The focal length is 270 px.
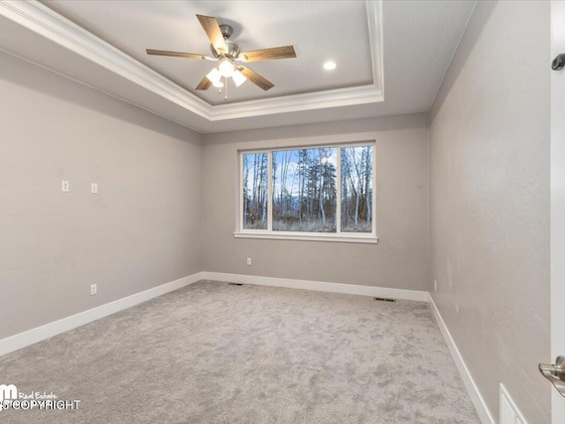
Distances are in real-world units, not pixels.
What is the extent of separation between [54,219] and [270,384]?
2.59m

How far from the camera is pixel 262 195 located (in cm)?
475

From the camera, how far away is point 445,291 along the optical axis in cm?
255

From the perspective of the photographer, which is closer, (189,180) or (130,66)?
(130,66)

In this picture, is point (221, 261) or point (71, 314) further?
point (221, 261)

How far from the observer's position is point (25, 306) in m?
2.56

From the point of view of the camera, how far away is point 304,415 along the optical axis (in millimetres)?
1674

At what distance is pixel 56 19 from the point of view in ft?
7.20

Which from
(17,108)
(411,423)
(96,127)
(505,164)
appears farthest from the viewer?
(96,127)

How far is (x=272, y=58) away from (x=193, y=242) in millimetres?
3337

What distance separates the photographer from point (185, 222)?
4.52 m

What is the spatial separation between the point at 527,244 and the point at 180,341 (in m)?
2.72

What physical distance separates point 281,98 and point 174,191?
212 cm

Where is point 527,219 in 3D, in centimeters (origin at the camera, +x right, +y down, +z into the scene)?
(99, 3, 109)

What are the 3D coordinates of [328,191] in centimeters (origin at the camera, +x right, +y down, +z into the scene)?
(73, -33, 435)

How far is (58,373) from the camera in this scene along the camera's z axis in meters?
2.12

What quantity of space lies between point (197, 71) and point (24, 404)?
317 cm

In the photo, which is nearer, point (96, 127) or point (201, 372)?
point (201, 372)

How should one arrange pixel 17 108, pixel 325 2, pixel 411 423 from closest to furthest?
pixel 411 423
pixel 325 2
pixel 17 108

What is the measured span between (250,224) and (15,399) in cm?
334

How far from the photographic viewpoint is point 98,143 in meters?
3.19

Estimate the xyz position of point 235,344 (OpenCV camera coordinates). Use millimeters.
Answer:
(-430, 1225, 2560)

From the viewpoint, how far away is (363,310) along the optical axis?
3342 mm
